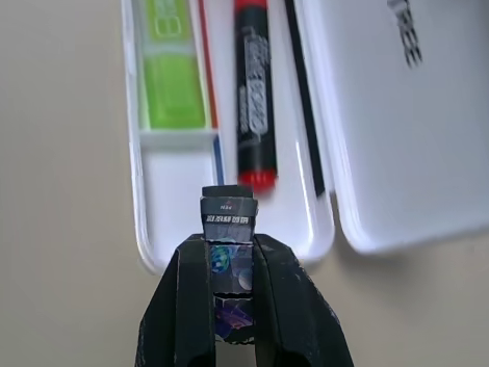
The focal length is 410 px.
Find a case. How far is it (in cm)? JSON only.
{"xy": [429, 142], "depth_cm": 14.9}
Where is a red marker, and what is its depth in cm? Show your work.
Location: (256, 134)
Opposite edges: (238, 85), (271, 83)
Apparent size = √((271 - 238)² + (85 - 83)²) = 33 px
Physical size ≈ 1.6 cm
Distance = focal length · physical size / apparent size = 410 · 1.6 / 33 = 19.9 cm
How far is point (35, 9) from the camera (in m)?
0.195
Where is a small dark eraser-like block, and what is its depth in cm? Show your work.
Location: (230, 259)
Opposite edges: (230, 244), (230, 294)
Apparent size = 294 - 244 = 50 px
Physical size ≈ 1.4 cm
Distance = focal length · physical size / apparent size = 410 · 1.4 / 50 = 11.5 cm
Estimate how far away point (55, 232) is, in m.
0.172
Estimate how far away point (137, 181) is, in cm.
17.9
